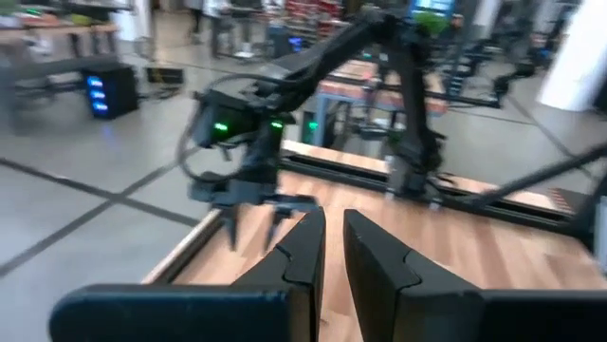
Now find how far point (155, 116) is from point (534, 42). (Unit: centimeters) 335.1 cm
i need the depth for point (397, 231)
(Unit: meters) 0.644 m
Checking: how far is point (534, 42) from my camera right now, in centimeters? 133.1 cm
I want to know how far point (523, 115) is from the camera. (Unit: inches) 177.3 in
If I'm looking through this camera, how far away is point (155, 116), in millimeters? 3366 mm
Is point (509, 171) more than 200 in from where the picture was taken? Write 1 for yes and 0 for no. 0
